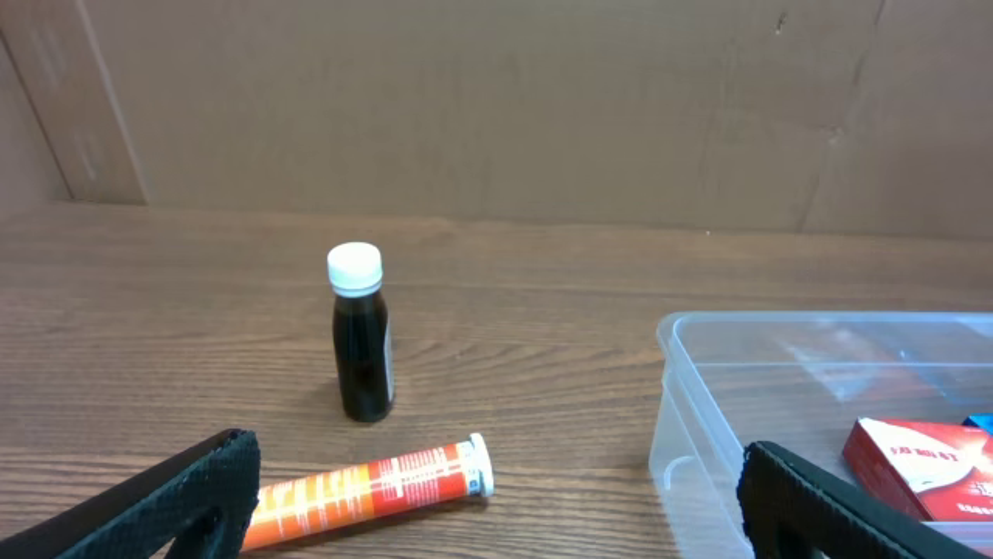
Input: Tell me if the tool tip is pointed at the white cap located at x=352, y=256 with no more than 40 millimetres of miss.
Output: No.
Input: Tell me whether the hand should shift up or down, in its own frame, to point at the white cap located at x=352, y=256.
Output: Down.
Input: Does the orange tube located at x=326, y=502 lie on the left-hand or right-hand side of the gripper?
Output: Left.
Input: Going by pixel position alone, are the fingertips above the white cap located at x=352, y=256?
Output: No.
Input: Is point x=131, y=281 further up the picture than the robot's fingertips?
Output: Yes.
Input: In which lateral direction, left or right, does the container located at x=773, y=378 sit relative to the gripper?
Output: Right.
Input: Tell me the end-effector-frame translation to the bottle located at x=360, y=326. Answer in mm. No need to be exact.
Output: Left 80 millimetres, down 79 millimetres, forward 179 millimetres.
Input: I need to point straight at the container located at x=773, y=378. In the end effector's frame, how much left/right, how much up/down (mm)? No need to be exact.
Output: Right 155 millimetres, down 101 millimetres.
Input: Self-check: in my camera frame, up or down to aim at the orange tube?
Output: Down.
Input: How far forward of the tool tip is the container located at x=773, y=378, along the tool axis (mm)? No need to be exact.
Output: 160 millimetres.
